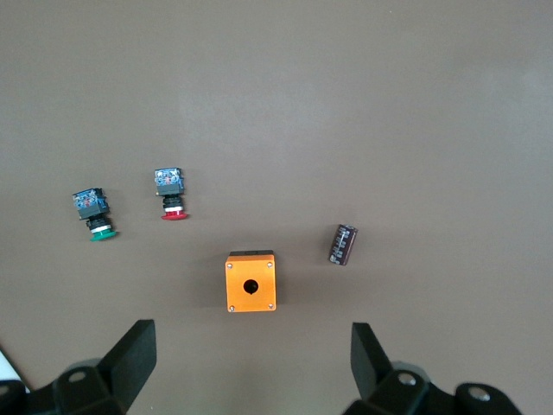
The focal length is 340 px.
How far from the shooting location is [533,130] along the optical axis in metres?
0.538

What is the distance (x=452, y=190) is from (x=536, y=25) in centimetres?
28.1

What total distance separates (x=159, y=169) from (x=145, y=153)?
1.25 inches

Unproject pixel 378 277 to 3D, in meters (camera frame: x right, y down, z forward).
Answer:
(0.168, 0.117, 0.564)

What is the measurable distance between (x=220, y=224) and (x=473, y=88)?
1.500ft

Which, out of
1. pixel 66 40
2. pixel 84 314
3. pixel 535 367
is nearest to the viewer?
pixel 66 40

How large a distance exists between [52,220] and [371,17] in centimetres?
59.5

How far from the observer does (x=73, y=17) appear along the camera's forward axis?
1.615 ft

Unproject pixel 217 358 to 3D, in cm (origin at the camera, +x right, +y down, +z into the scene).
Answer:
(-10.6, 25.8, 57.5)

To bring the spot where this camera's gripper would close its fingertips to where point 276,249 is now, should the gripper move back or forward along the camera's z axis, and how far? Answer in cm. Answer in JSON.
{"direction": "forward", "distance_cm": 38.8}

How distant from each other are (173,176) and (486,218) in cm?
51.3

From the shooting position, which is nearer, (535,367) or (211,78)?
(211,78)

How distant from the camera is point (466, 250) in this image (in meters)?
0.562

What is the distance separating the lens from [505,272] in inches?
22.44

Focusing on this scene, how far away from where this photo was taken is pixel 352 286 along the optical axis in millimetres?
565

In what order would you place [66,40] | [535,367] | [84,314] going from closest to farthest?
1. [66,40]
2. [84,314]
3. [535,367]

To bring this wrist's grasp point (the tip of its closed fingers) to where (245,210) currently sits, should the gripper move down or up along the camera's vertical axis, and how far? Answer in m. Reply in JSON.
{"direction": "up", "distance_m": 0.057}

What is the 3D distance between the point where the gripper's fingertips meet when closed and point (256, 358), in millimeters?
460

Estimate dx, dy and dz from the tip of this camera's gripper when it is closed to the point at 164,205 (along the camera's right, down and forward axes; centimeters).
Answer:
(-16.3, -6.5, 34.4)

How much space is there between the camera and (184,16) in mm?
497

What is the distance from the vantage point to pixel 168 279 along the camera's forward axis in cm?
55.3

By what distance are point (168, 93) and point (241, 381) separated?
496 mm

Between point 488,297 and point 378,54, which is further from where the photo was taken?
point 488,297

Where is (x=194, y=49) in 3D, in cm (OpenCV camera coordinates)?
(-12.7, -24.1, 50.4)

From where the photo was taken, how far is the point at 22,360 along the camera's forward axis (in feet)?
1.846

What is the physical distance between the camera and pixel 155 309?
55.9 centimetres

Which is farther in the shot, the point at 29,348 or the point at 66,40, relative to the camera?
the point at 29,348
